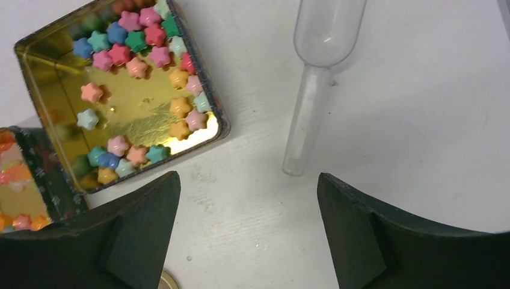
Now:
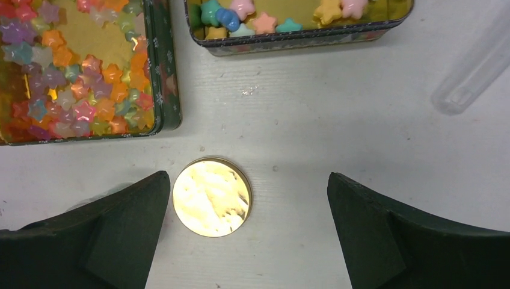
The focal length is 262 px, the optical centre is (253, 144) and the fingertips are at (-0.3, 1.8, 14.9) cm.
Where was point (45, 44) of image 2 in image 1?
out of view
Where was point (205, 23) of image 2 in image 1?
[94, 166]
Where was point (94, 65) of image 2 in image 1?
[24, 221]
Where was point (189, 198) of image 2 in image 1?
out of view
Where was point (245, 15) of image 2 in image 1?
[121, 152]
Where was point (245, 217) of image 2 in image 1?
out of view
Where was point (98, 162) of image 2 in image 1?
out of view
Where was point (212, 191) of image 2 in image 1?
out of view
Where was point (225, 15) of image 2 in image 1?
[104, 159]
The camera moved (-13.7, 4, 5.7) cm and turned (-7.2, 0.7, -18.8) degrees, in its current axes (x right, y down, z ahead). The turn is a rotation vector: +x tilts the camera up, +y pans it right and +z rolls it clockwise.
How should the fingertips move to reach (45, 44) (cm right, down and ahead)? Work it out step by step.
Same point in image 1: out of view, so can't triangulate
Estimated depth ≈ 26.5 cm
Right of the camera ≈ -21.4 cm
Down from the camera ≈ -10.2 cm
From the fingertips = (right, down, depth) − fingertips = (-21.4, -10.2, 26.5) − (-0.3, 1.8, 14.9) = (-21.1, -12.0, 11.6) cm
Between the fingers? no
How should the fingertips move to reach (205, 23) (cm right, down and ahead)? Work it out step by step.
Same point in image 1: (94, 166)
Lens distortion: small
With the camera's turn undone = (94, 166) rotated by (7.2, -0.7, 18.8) degrees = (95, 80)
Parallax in x = 95 − 205 = -110 px
Pixels from centre = 95 − 253 = -158 px
Depth = (focal length × move right − pixels from centre × move ahead) / parallax = (262 × (-13.7) − (-158) × 5.7) / (-110) = (-3589.4 − (-900.6)) / (-110) = -2688.8 / (-110) = 24.4 cm
Right of the camera = (x − centre x) × depth / focal length = (205 − 253) × 24.4 / 262 = -4.5 cm
Down from the camera = (y − centre y) × depth / focal length = (23 − 144) × 24.4 / 262 = -11.3 cm
From the fingertips = (right, down, depth) − fingertips = (-4.5, -11.3, 24.4) − (-0.3, 1.8, 14.9) = (-4.2, -13.1, 9.5) cm
Between the fingers? no
